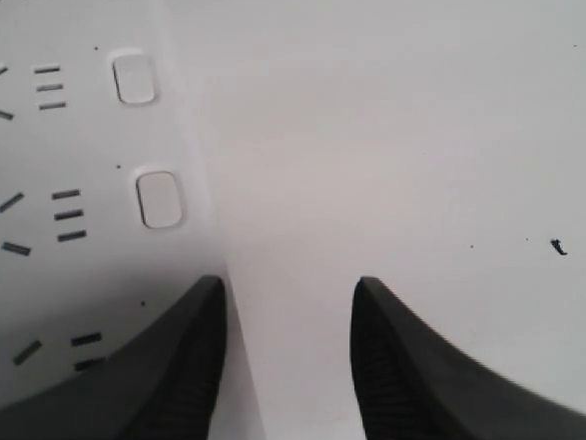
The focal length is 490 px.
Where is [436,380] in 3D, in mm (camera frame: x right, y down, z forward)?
(21, 23, 74)

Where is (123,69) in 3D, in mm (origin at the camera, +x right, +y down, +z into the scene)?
(-56, -49, 160)

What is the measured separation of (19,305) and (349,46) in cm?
16.5

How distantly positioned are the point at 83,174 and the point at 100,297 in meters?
0.037

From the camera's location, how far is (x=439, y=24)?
0.233m

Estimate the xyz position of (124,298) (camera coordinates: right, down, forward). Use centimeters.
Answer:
(-4.8, 2.2, 14.0)

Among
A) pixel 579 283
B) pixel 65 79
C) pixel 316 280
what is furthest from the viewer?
pixel 579 283

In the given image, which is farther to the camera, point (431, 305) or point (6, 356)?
point (431, 305)

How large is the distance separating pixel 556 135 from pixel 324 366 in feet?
0.499

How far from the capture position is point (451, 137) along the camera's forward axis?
0.711ft

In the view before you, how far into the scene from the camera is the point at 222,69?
0.658 ft

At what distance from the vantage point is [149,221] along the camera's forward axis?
0.485 ft

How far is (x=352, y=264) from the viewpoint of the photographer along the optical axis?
7.47 inches

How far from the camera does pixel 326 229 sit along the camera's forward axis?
0.191 meters

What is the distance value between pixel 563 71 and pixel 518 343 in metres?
0.136

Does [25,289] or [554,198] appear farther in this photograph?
[554,198]

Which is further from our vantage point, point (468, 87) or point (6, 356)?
point (468, 87)

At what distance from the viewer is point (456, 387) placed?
72 millimetres

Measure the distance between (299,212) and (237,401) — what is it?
2.97 inches

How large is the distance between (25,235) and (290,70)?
12.2 centimetres

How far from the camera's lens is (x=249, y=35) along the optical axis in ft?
0.682

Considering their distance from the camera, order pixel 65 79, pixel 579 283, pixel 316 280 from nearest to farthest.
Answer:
pixel 65 79 → pixel 316 280 → pixel 579 283

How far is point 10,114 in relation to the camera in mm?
147
